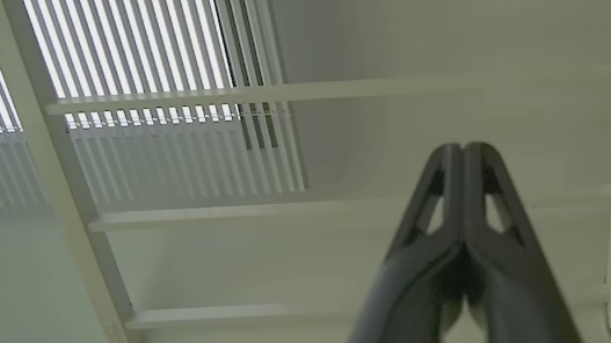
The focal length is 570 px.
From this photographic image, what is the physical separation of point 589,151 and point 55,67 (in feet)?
3.06

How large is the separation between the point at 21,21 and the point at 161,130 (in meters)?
0.28

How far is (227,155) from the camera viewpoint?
1088mm

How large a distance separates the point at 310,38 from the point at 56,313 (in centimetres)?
70.6

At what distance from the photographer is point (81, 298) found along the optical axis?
1.22 metres

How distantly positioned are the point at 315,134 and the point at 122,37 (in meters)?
0.36

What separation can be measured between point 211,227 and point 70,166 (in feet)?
0.84

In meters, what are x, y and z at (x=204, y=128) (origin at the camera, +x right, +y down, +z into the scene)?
(-0.172, -0.079, 1.069)

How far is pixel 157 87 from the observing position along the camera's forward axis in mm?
1062

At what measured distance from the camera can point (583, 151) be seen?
0.95 m

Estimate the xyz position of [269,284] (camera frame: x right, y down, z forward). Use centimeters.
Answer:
(-5.8, 19.8, 107.2)

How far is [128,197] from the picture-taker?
1.17 metres

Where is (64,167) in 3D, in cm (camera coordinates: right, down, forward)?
(-37.1, -1.0, 100.7)

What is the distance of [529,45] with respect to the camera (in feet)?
3.07

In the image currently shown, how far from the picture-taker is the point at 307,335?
108.0 centimetres

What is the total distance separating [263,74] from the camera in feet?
3.37

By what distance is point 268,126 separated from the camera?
3.505 feet

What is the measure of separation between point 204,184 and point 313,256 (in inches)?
9.60
